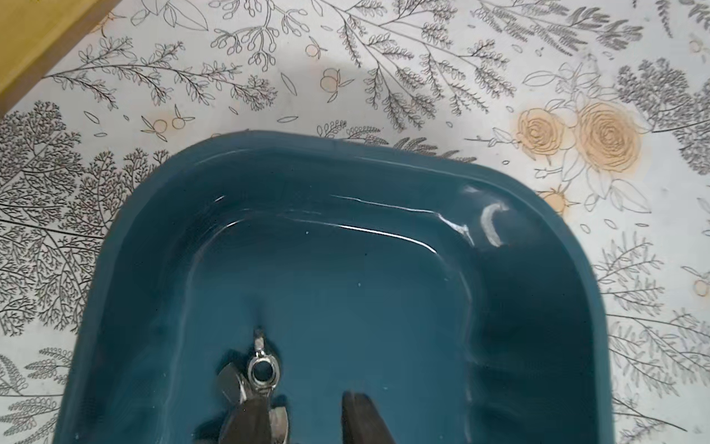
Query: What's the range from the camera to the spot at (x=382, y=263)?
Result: 18.6 centimetres
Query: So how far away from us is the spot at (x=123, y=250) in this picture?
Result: 10.7 centimetres
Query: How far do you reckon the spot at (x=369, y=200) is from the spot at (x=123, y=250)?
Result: 9.7 centimetres
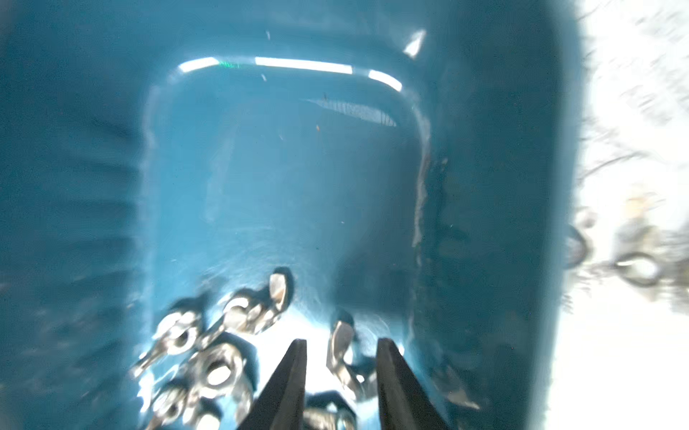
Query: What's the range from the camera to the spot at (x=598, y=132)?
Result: 11.6 centimetres
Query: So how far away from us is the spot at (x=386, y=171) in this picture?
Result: 11.8 centimetres
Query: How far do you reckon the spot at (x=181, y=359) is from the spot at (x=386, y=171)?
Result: 13.4 centimetres
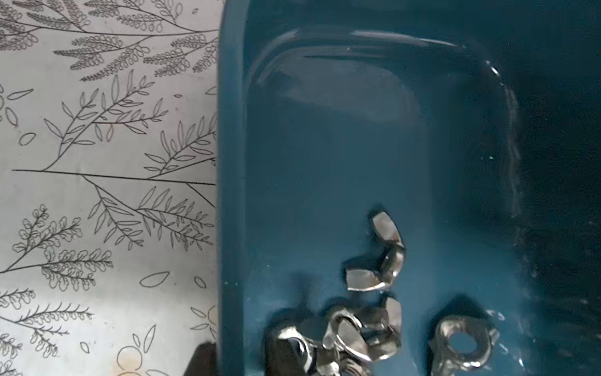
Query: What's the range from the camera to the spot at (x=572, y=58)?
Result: 15.8 centimetres
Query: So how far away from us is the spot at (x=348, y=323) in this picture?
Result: 15.6 centimetres
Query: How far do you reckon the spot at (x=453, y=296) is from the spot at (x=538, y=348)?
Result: 4.6 centimetres
